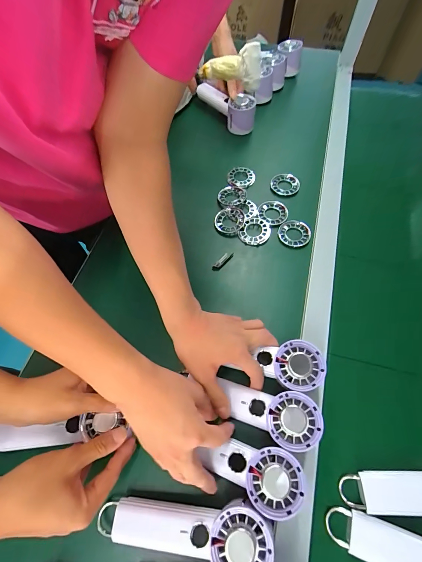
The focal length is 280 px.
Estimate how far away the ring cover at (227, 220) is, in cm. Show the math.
Edges: (214, 220), (245, 220)
Real size ≈ 6.2 cm
Apparent size = 245 − 214 = 31 px
Distance = focal length × real size ÷ apparent size = 280 × 6.2 ÷ 31 = 56.0 cm
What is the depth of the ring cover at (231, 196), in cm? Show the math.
Edges: (217, 196), (246, 196)
Real size ≈ 6.2 cm
Apparent size = 246 − 217 = 29 px
Distance = focal length × real size ÷ apparent size = 280 × 6.2 ÷ 29 = 59.9 cm
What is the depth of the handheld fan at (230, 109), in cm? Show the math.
Edges: (196, 93), (255, 110)
Real size ≈ 15.9 cm
Apparent size = √((255 − 196)² + (110 − 93)²) = 61 px
Distance = focal length × real size ÷ apparent size = 280 × 15.9 ÷ 61 = 73.0 cm
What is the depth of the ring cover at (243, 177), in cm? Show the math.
Edges: (227, 177), (255, 177)
Real size ≈ 6.4 cm
Apparent size = 255 − 227 = 28 px
Distance = focal length × real size ÷ apparent size = 280 × 6.4 ÷ 28 = 64.0 cm
